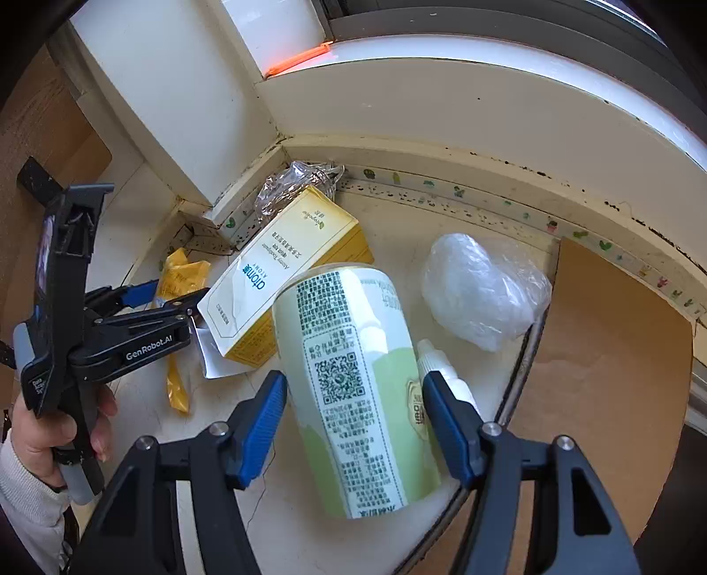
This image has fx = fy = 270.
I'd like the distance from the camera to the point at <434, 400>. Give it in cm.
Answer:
9.9 centimeters
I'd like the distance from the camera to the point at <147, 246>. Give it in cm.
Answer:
23.0 centimeters
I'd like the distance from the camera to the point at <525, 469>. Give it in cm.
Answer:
6.2 centimeters
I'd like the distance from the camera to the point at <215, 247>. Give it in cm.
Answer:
24.3 centimeters
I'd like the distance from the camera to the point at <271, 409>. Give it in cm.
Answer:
9.6 centimeters
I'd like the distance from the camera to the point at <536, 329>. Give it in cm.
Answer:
12.9 centimeters
